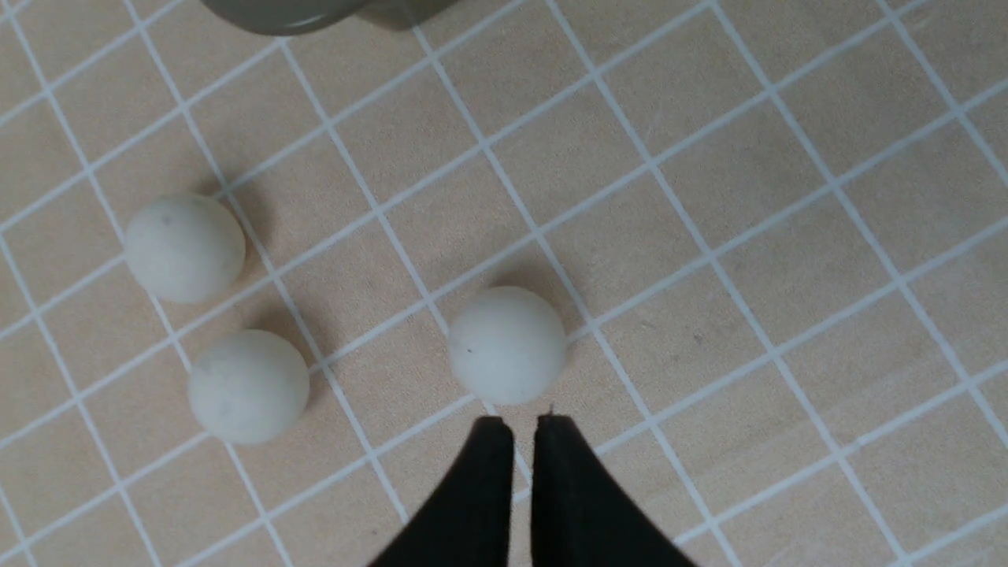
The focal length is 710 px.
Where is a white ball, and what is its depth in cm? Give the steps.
Pixel: (505, 333)
Endpoints: (466, 305), (549, 388)
Size in pixels = sqrt((549 - 466)^2 + (388 - 305)^2) = 117 px
Actual size: about 3.7 cm
Distance from the camera = focal length * actual size / size in pixels = 710 * 3.7 / 117 = 22.5 cm
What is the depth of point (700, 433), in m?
0.246
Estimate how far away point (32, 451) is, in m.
0.285
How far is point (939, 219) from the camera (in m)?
0.239
